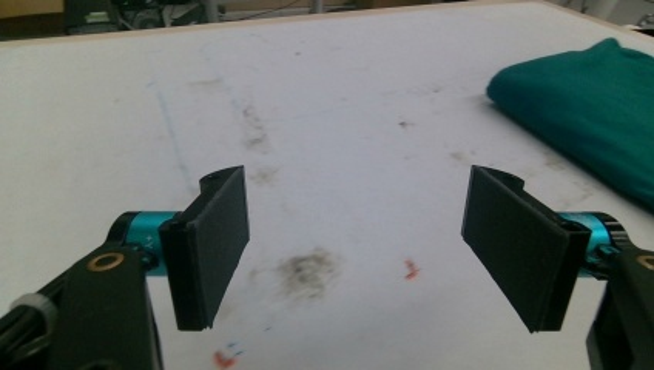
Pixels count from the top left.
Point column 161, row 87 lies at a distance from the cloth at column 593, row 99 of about 36 centimeters.
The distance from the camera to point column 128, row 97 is 27 centimeters.
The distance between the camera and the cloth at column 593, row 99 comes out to 27 centimeters.
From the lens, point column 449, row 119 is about 29 centimeters away.
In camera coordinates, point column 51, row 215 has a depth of 18 centimeters.
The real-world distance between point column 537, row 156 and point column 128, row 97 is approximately 33 centimeters.
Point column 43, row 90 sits 27 centimeters from the camera.
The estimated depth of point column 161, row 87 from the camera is 29 centimeters.
